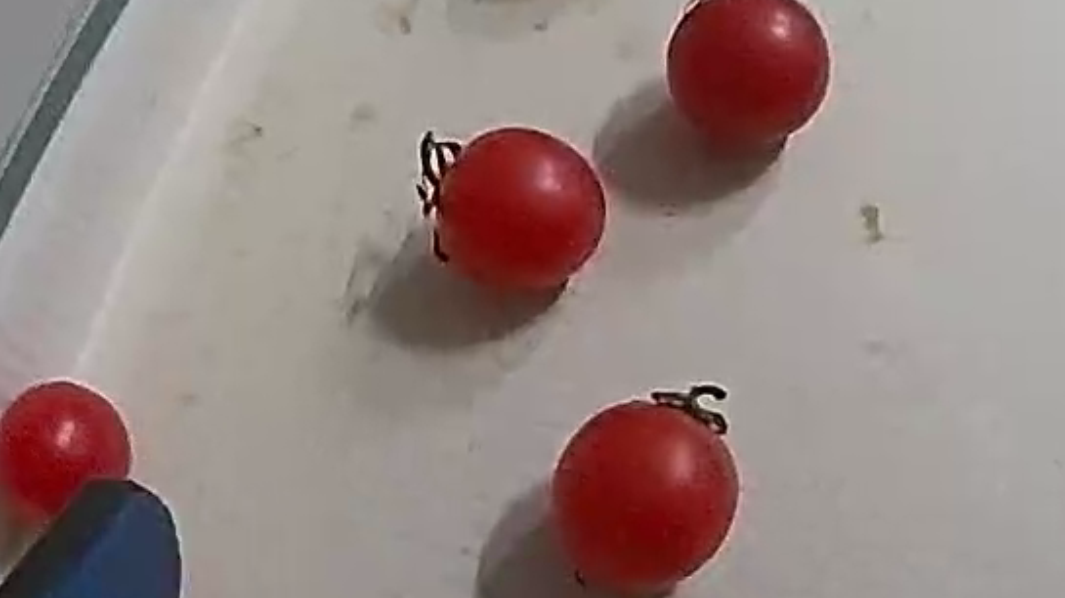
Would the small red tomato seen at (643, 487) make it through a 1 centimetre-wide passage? Nope
